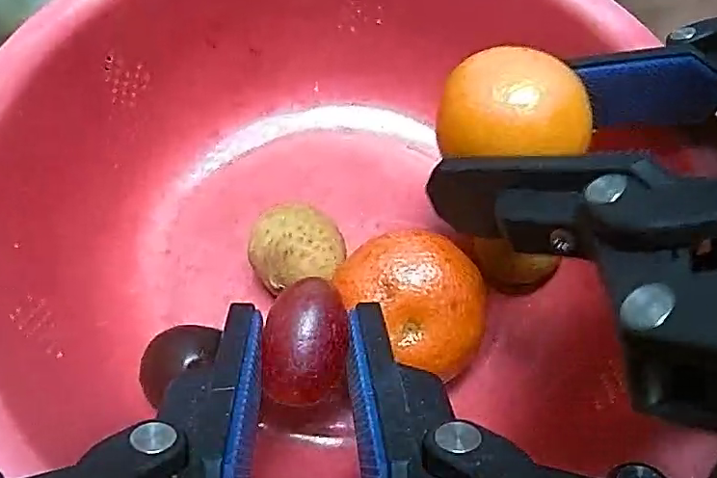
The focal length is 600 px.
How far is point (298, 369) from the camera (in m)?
0.112
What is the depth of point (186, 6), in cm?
17.3
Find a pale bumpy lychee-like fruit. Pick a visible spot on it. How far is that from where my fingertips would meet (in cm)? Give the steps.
Where the fingertips would meet: at (301, 328), depth ≈ 13.1 cm
Pale bumpy lychee-like fruit: at (297, 245), depth ≈ 14.8 cm
Ahead = object depth - fingertip depth = 14.8 - 13.1 = 1.7 cm
Right of the fingertips ≈ -0.1 cm
Down from the fingertips ≈ -1.7 cm
Total distance = √(ahead² + right² + down²) = √(1.7² + (-0.1)² + (-1.7)²) = 2.4 cm
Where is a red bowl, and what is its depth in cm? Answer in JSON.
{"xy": [13, 172], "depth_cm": 13.5}
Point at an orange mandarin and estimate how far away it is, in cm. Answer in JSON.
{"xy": [411, 302], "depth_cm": 12.9}
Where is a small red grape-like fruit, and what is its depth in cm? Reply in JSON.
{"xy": [305, 352], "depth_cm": 11.2}
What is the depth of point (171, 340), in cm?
13.0
